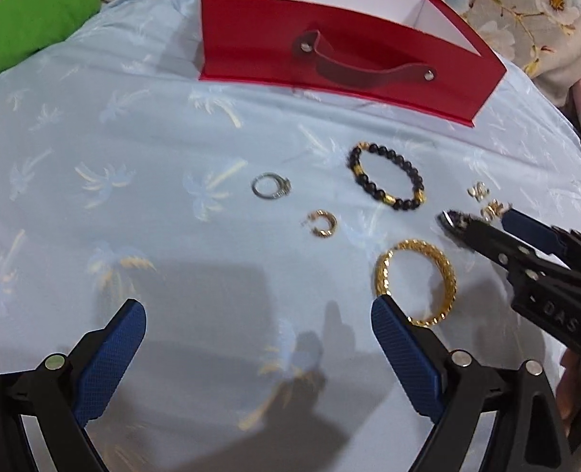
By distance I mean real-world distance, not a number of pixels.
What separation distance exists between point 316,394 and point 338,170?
0.494 ft

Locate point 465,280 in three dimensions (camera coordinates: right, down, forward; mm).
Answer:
(125, 33, 182)

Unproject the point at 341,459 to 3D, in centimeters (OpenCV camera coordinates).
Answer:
(2.9, 11.2, 11.5)

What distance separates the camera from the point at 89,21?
1.013 feet

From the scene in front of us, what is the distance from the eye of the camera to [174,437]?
0.351ft

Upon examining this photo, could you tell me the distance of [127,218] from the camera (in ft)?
0.525

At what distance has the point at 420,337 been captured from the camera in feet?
0.283

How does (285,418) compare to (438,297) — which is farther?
(438,297)

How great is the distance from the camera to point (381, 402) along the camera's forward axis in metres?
0.133

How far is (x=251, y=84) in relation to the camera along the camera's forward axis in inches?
10.08

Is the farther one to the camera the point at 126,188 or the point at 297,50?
the point at 297,50

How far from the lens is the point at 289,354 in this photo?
14.0cm

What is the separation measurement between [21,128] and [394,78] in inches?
14.32

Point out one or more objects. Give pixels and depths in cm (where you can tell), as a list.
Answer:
- black bead bracelet (387, 181)
- gold hoop earring (321, 225)
- green round cushion (2, 5)
- silver ring (270, 185)
- red box (341, 51): 22.8 cm
- gold chain bracelet (417, 281)

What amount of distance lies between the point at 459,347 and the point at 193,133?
0.786ft

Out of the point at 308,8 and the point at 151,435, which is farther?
the point at 308,8

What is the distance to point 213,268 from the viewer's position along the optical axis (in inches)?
6.12

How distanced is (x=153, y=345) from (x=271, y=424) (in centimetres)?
6.9
